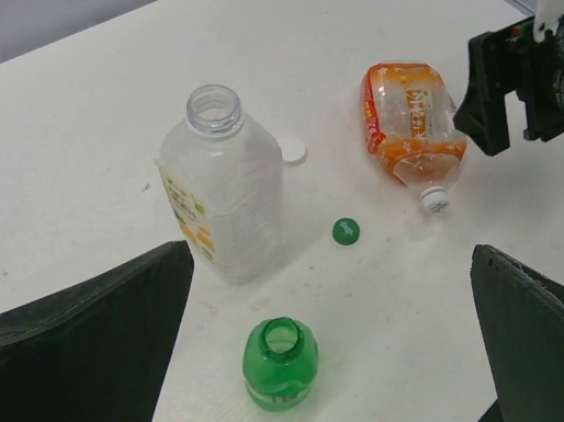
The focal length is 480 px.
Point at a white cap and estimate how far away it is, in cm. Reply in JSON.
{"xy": [435, 198], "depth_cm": 52.2}
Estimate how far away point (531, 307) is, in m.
0.10
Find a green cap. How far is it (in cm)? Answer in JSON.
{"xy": [347, 231], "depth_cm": 52.7}
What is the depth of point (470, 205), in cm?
57.9
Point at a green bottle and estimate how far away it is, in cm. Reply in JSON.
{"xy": [279, 357], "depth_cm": 31.9}
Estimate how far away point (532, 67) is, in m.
0.36
